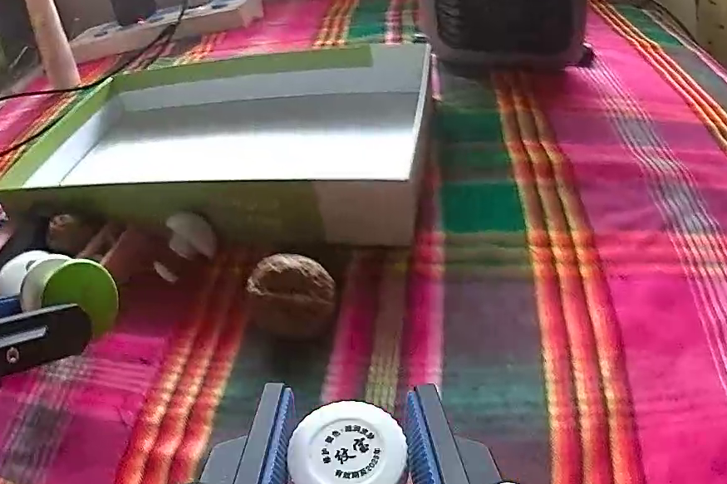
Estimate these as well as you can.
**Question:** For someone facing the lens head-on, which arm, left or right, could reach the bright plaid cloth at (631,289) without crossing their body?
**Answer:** left

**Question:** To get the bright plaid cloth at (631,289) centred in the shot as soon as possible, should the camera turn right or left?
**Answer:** right

